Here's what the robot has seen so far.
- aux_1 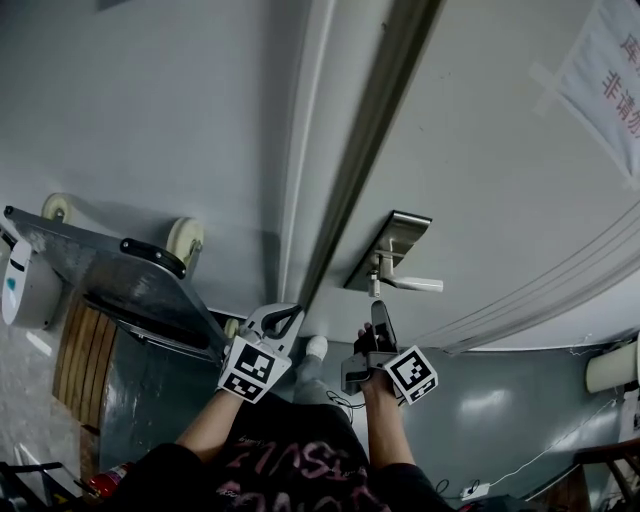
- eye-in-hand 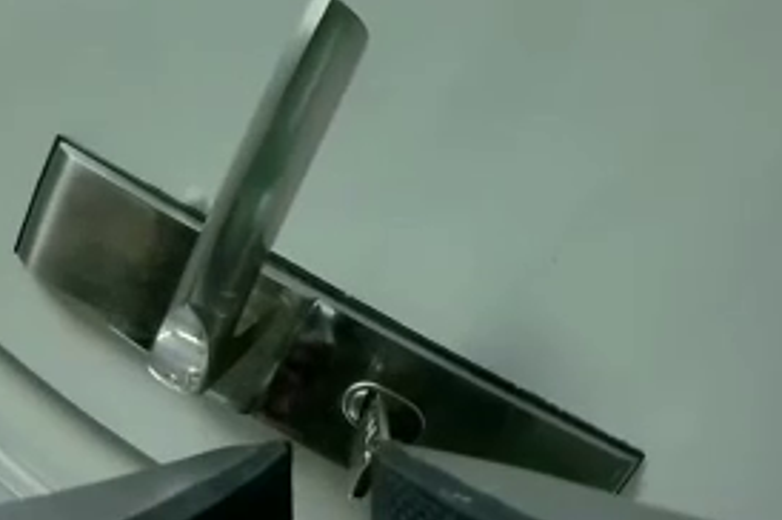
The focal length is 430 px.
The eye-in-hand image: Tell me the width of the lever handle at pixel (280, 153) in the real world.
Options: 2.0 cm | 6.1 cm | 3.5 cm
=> 2.0 cm
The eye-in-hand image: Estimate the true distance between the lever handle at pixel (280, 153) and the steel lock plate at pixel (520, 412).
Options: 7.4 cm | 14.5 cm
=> 14.5 cm
